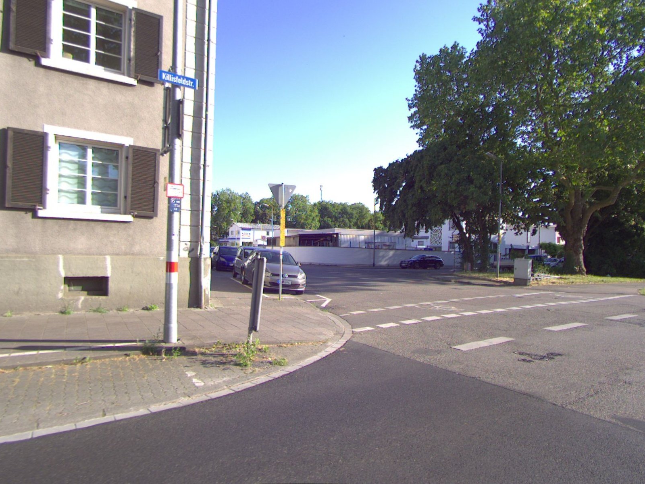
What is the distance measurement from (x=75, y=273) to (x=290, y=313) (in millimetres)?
4560

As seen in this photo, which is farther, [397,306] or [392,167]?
[392,167]

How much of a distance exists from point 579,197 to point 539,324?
980 inches

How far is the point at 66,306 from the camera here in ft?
25.1

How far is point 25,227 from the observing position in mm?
7335

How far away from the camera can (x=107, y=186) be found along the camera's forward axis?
8.37 m

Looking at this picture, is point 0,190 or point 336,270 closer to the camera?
point 0,190

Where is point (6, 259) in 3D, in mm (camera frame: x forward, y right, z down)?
(7147, -5904, 317)

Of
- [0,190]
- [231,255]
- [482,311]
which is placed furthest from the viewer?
[231,255]

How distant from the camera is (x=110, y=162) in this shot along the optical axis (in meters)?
8.40

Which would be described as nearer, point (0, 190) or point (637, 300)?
point (0, 190)

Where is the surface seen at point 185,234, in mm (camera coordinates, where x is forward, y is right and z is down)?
(8943, -3147, -173)

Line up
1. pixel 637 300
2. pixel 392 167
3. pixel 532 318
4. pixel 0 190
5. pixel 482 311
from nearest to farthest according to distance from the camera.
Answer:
1. pixel 0 190
2. pixel 532 318
3. pixel 482 311
4. pixel 637 300
5. pixel 392 167

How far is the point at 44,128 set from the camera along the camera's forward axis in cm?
746

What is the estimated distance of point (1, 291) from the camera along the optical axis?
7.08 meters

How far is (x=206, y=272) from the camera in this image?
9.20m

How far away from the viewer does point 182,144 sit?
350 inches

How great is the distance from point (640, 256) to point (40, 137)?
3702 cm

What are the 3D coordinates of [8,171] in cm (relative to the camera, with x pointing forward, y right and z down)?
(713, -583, -125)

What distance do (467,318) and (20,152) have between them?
376 inches

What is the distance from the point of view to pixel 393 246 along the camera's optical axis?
41555mm

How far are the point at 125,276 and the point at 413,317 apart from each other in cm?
628

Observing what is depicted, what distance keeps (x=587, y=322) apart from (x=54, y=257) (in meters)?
10.9
